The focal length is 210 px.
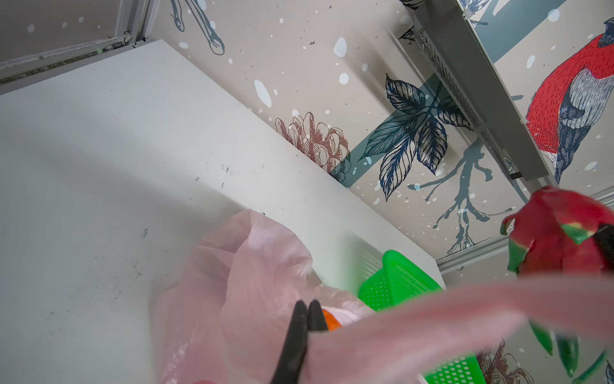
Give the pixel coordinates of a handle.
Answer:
(431, 319)

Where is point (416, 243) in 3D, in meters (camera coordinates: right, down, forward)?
(0.440, 0.211, 0.861)

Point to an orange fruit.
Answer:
(328,321)

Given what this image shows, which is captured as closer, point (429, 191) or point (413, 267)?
point (413, 267)

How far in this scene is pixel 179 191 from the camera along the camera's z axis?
30.7cm

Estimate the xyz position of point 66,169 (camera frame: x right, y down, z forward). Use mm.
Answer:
(-260, -18, 234)

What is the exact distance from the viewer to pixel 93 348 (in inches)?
7.18

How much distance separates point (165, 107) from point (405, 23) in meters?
0.489

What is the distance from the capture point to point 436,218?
2.559 feet

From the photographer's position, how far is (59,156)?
9.28 inches

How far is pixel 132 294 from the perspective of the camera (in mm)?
216

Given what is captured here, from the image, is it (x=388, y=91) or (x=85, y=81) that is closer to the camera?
(x=85, y=81)

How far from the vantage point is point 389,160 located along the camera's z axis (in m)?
0.645

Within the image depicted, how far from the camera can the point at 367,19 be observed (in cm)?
44.3

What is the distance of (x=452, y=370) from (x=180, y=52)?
84.3 centimetres

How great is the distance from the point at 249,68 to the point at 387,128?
0.377 meters

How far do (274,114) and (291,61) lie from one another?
0.128 metres

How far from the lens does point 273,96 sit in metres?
0.542

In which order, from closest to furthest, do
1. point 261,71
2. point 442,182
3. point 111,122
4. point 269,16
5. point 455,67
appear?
point 111,122
point 455,67
point 269,16
point 261,71
point 442,182
